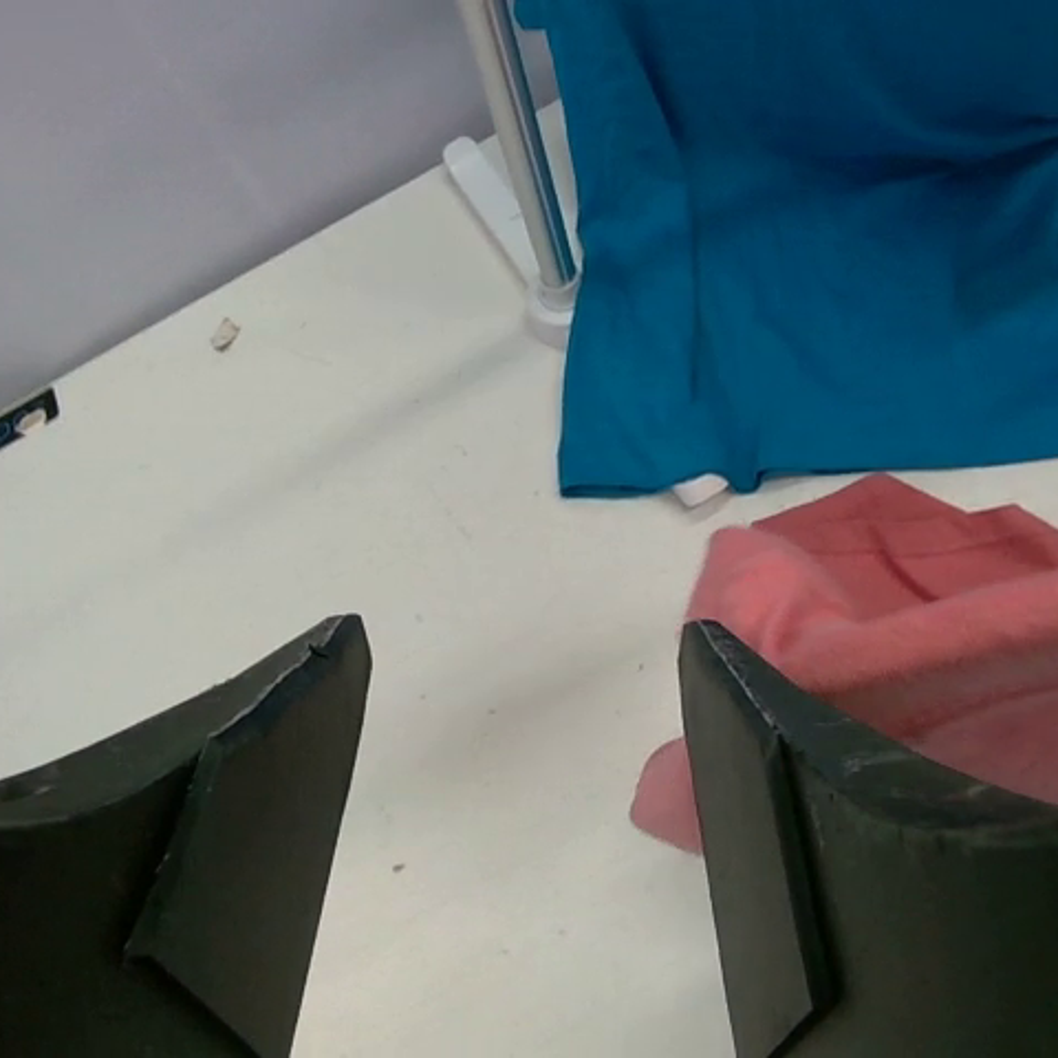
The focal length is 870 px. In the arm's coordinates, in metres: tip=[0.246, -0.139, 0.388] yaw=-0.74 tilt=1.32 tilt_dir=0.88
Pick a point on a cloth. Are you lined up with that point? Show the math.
Cloth: at (1056, 666)
Spot straight below the gripper: (676, 843)
Gap right in the image ≈ 0.076 m
Gap up in the image ≈ -0.016 m, ignoring height (the point only appears above the landing spot because of the viewpoint)
Image right, in the arm's axes = (cos(yaw), sin(yaw)) = (cos(-0.74), sin(-0.74)) = (0.738, -0.674)
Image up, in the arm's axes = (-sin(yaw), cos(yaw)) = (0.674, 0.738)
Move = gap right * image right + gap up * image up = 0.076 * (0.738, -0.674) + (-0.016) * (0.674, 0.738) = (0.045, -0.063) m
Target = tip + move = (0.246, -0.139) + (0.045, -0.063) = (0.291, -0.202) m
Distance to move = sqrt(0.045^2 + (-0.063)^2) = 0.077 m
Lined up (within 0.02 m)? 0.077 >= 0.02, so no
